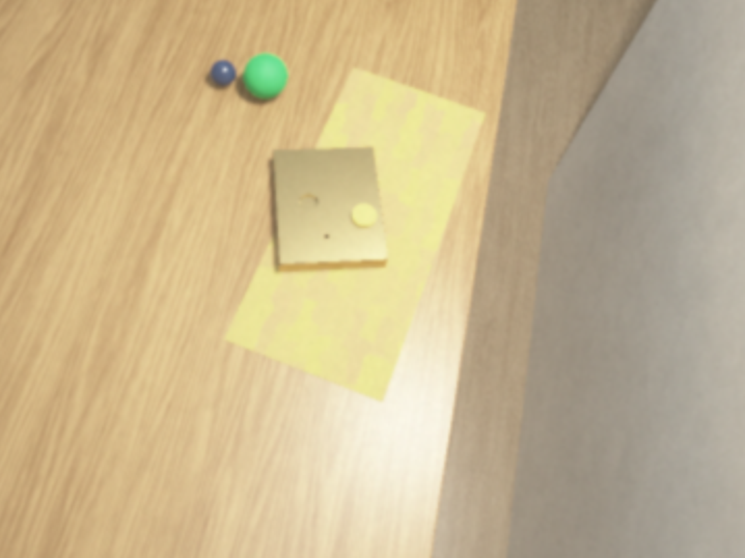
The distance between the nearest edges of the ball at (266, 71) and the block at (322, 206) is 92 mm.
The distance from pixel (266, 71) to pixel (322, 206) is 218 mm.
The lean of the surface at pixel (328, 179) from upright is 90°.
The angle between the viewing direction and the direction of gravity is 24°.
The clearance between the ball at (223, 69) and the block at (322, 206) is 138 mm.
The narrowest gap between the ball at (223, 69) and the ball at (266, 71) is 13 mm.
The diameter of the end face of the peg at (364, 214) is 33 mm.
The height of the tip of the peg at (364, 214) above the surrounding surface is 9 mm.
